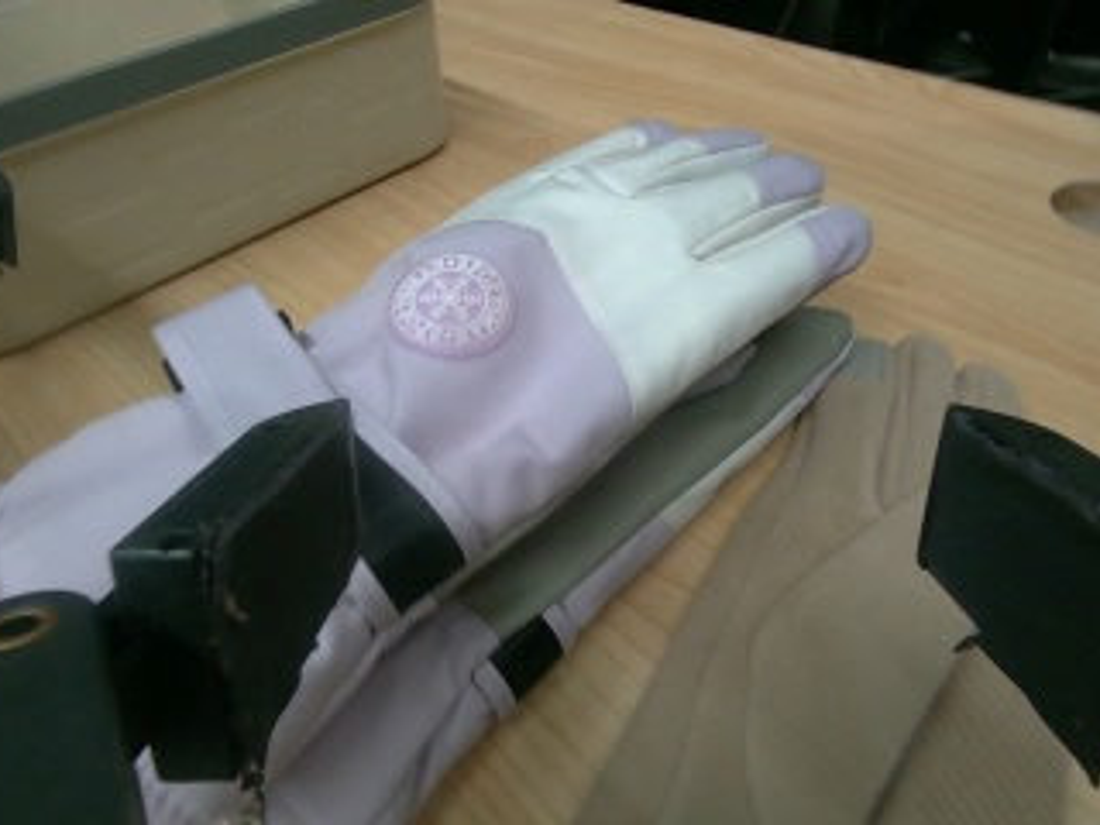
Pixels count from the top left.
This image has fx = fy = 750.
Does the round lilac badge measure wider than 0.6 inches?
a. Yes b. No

a

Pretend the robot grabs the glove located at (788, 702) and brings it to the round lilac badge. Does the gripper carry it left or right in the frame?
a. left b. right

a

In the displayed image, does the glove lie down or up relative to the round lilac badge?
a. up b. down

b

